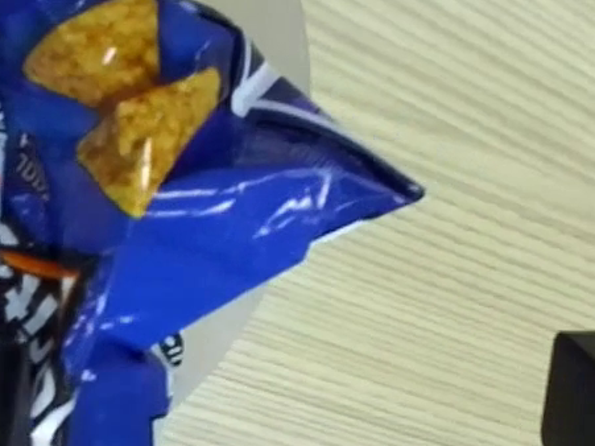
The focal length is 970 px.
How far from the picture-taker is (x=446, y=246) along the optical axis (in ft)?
1.298

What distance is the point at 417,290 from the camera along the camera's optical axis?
1.308ft

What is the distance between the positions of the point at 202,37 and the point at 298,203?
0.134ft

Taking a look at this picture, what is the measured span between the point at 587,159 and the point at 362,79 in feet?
0.348

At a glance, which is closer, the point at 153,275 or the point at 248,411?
the point at 153,275

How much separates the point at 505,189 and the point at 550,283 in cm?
5.2

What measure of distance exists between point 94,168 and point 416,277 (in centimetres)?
22.2

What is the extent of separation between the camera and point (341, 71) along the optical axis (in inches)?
13.73

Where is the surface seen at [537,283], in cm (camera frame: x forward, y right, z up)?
(42.1, 9.5, -2.5)

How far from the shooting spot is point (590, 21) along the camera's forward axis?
1.256 feet

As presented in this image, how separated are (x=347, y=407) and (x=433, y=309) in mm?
53

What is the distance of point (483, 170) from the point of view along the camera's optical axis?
15.30 inches

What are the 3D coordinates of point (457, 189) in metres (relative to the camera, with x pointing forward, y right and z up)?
(0.387, 0.058, 0.012)

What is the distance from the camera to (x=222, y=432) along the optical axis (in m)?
0.387

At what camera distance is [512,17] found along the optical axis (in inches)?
14.53

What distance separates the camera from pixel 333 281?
0.381 metres

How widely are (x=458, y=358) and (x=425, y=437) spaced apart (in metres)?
0.039

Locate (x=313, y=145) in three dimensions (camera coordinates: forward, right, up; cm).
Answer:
(21.2, 0.3, 1.6)

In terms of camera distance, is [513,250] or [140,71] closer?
[140,71]

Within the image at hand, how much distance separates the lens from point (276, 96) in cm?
21.2
